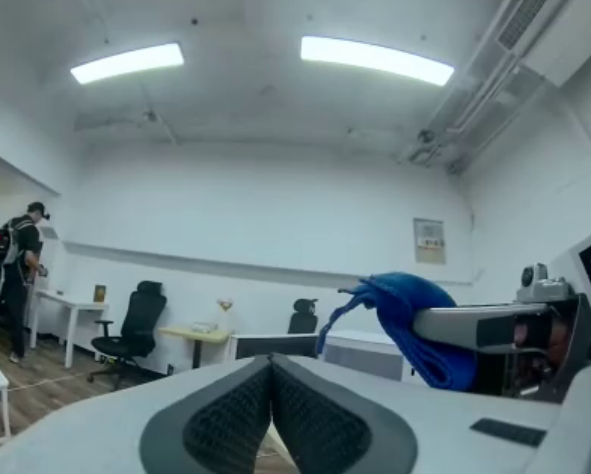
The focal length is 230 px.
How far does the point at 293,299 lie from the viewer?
2.45 m

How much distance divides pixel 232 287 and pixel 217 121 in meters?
2.01

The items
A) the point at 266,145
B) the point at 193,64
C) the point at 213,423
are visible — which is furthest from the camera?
the point at 266,145

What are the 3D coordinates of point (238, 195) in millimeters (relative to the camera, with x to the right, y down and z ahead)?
(-670, -504, 2655)

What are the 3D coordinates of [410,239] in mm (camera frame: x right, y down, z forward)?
(1377, 22, 2639)

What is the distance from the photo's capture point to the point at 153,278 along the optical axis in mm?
2418

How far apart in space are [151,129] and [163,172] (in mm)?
664

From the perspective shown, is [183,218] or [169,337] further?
[183,218]

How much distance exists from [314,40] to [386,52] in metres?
0.54

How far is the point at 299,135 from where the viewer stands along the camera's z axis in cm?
270.7

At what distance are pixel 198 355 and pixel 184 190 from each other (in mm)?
1962

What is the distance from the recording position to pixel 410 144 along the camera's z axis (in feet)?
8.65

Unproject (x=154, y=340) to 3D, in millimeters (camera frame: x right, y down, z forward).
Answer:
(-1581, 1192, 2154)

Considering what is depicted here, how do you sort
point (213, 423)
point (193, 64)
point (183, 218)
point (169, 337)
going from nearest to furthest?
1. point (213, 423)
2. point (193, 64)
3. point (169, 337)
4. point (183, 218)

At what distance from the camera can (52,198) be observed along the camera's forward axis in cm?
231.7

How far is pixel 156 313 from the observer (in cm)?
222.4

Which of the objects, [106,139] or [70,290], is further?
[106,139]

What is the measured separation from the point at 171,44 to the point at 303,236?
2220 millimetres

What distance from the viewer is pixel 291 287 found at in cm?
248.3

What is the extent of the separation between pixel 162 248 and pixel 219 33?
2374 mm

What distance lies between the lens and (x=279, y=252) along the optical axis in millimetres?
2506

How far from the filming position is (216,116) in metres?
2.50

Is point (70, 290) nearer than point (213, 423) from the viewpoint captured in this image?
No
